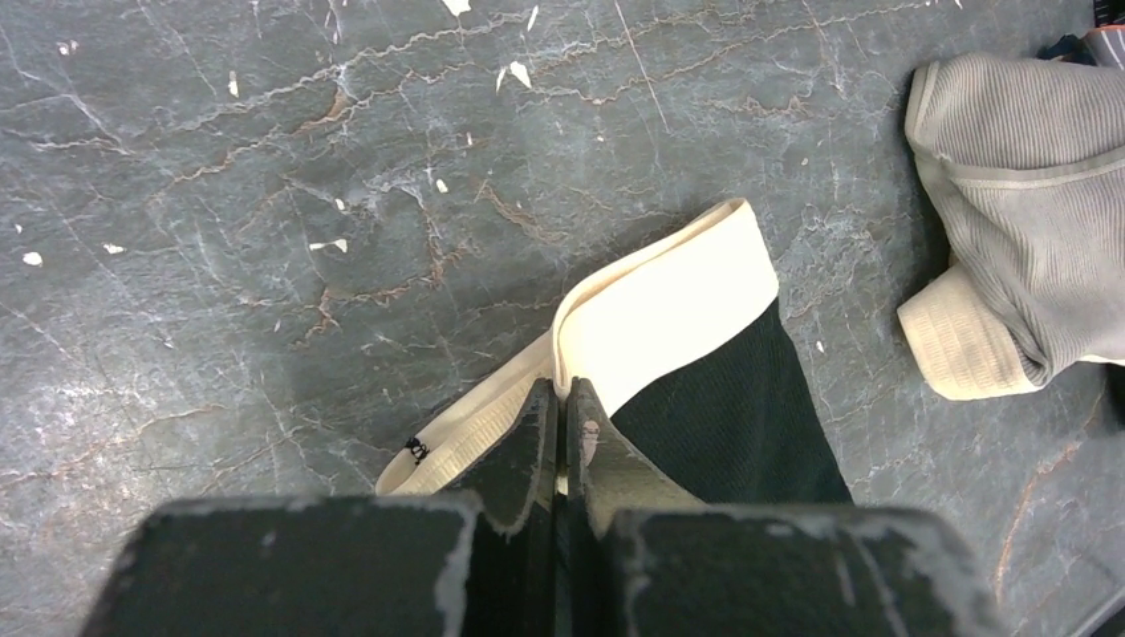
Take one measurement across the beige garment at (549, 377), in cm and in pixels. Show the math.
True size ~ 13.6 cm
Opposite edges: (375, 488), (763, 242)
Apparent size = sqrt((763 - 375)**2 + (488 - 242)**2) = 459 px
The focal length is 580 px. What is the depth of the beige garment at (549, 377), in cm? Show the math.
Depth = focal length * true size / apparent size = 580 * 13.6 / 459 = 17.2 cm
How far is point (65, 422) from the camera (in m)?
0.12
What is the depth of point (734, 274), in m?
0.18
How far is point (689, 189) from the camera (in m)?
0.20
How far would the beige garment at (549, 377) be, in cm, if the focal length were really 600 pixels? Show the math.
Depth = focal length * true size / apparent size = 600 * 13.6 / 459 = 17.8 cm
